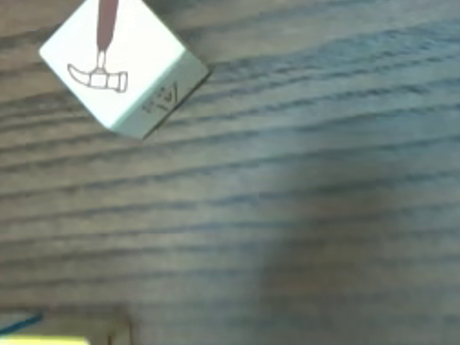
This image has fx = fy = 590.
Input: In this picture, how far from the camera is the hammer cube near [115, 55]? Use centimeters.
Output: Around 15.7 centimeters.
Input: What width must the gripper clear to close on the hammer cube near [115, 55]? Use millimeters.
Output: Approximately 37 millimeters.
